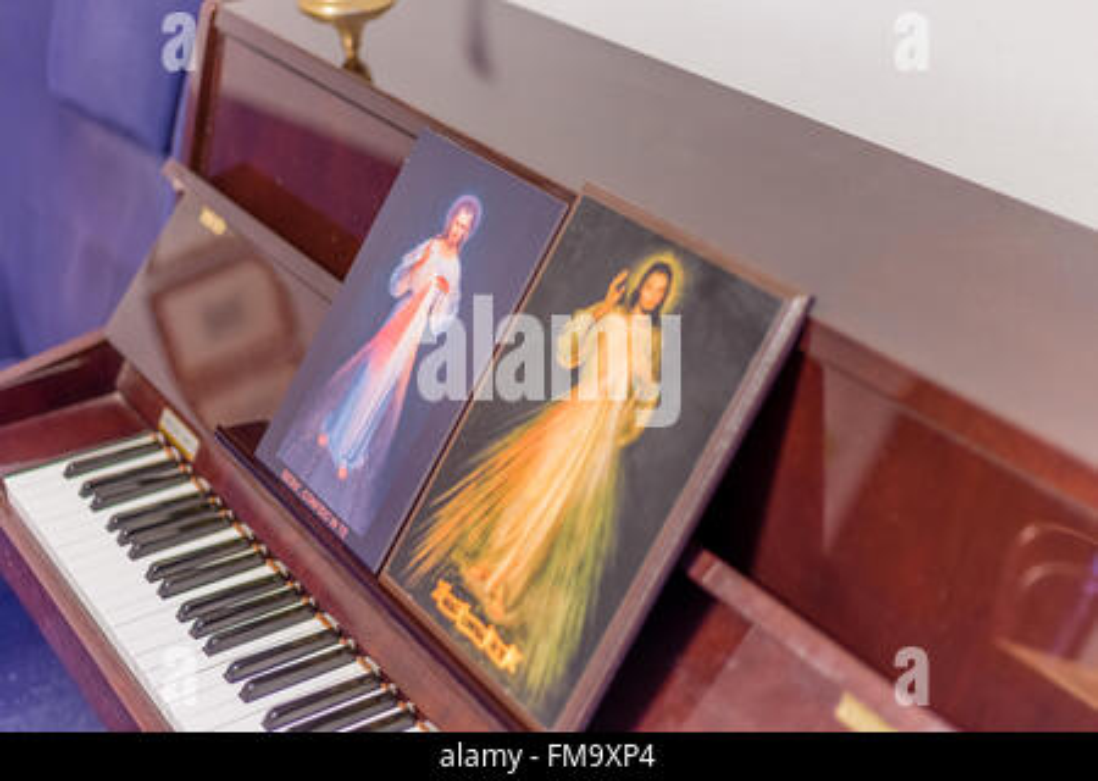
how big is the black piano key at (296, 674) lengthwise About 0.3 feet.
What's the distance between the religious icon at (589, 457) and the painting of jesus in golden robe at (559, 479)? About 0.1 feet.
Sanity check: how long is the divine mercy image of jesus at (403, 340) really? About 1.0 feet.
What's the end-to-end length of the religious icon at (589, 457)? About 1.1 feet.
Looking at this photo, what's the depth of the painting of jesus in golden robe? About 3.8 feet.
